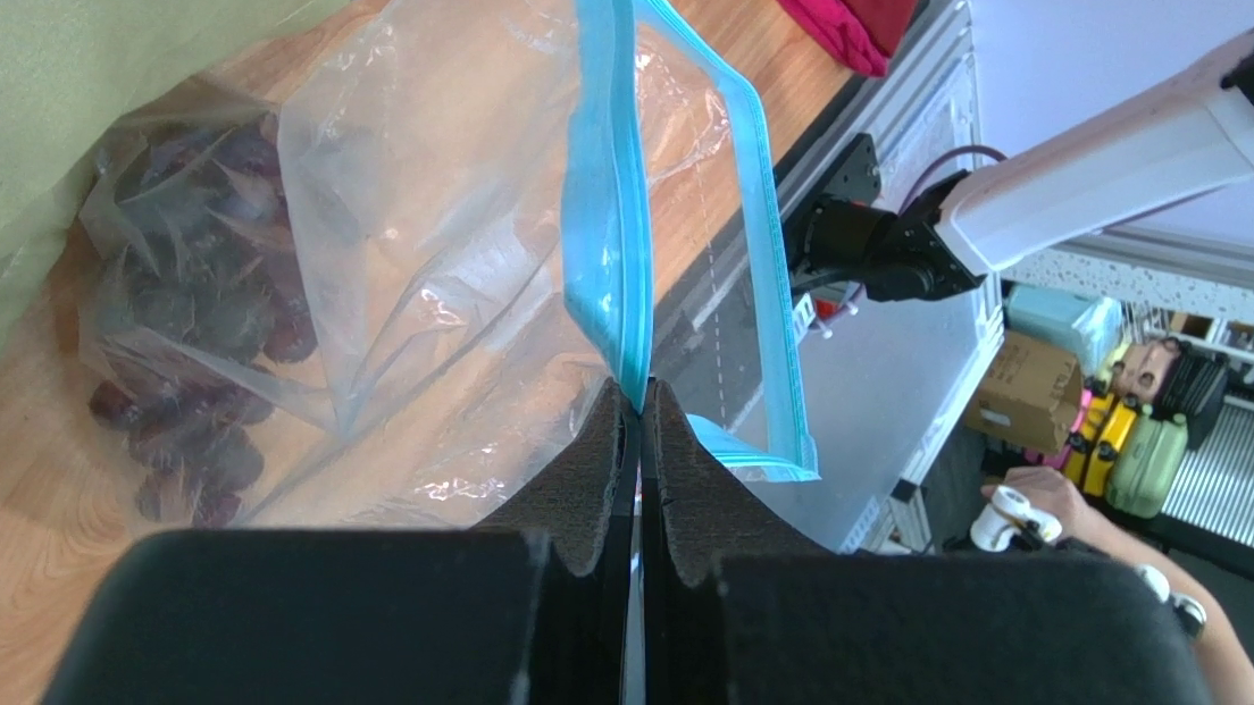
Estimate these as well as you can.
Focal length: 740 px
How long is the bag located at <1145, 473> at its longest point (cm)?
48.0 cm.
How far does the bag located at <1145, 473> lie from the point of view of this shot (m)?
3.476 m.
